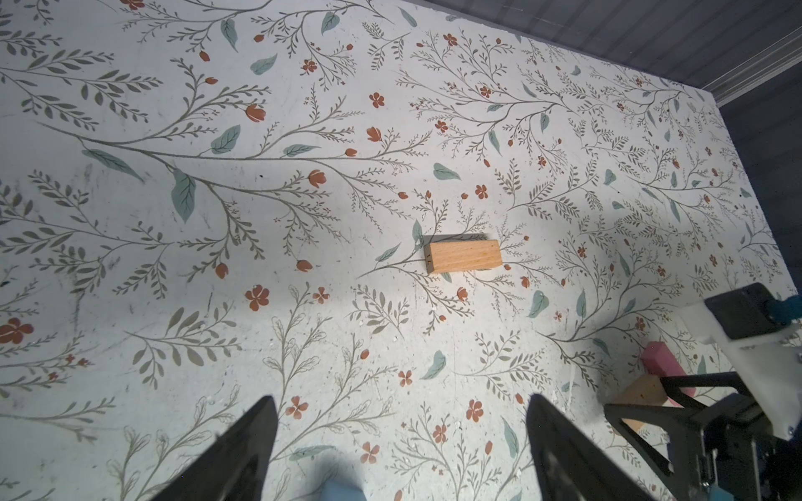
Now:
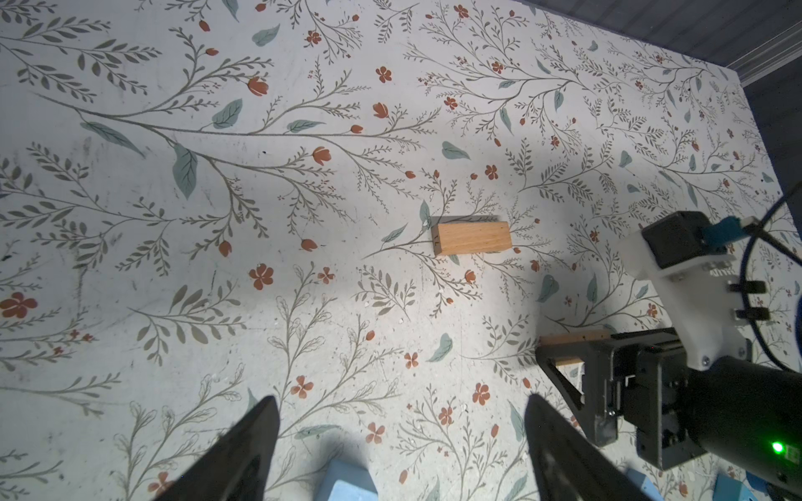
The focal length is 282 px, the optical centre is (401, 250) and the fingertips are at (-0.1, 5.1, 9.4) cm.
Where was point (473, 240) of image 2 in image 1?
[464, 258]
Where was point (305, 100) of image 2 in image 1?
[301, 125]
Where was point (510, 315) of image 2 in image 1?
[502, 331]
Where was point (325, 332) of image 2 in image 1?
[320, 352]
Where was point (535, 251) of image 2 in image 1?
[525, 268]
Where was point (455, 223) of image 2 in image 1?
[447, 242]
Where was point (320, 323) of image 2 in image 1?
[315, 343]
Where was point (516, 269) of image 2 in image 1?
[506, 285]
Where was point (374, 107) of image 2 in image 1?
[367, 131]
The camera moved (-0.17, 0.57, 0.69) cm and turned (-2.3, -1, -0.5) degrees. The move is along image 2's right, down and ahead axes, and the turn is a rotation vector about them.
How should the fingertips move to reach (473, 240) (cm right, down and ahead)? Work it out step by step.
In image 1: (464, 258)
Lens distortion: small
With the camera's turn undone = (464, 258) rotated by (2.3, 1, 0.5) degrees = (469, 247)
Disparity in y = 247 - 240 = 7 px, too small to triangulate
Depth by eye ≈ 25.5 cm
Right of the camera = (x - centre x) · depth / focal length = (473 - 401) · 25.5 / 282 = 6.5 cm
Down from the camera = (y - centre y) · depth / focal length = (240 - 250) · 25.5 / 282 = -0.9 cm
From the fingertips = (right, down, depth) - fingertips = (6.5, -0.9, 25.5) - (-0.1, 5.1, 9.4) = (6.6, -6.0, 16.1) cm
Between the fingers? no
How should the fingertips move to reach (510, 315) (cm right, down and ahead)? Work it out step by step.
In image 1: (502, 331)
Lens distortion: small
With the camera's turn undone = (502, 331) rotated by (2.3, 1, 0.5) degrees = (506, 320)
Disparity in y = 320 - 315 = 5 px, too small to triangulate
Depth by eye ≈ 26.6 cm
Right of the camera ≈ 10.2 cm
Down from the camera ≈ 5.7 cm
From the fingertips = (right, down, depth) - fingertips = (10.2, 5.7, 26.6) - (-0.1, 5.1, 9.4) = (10.3, 0.6, 17.2) cm
Between the fingers? no
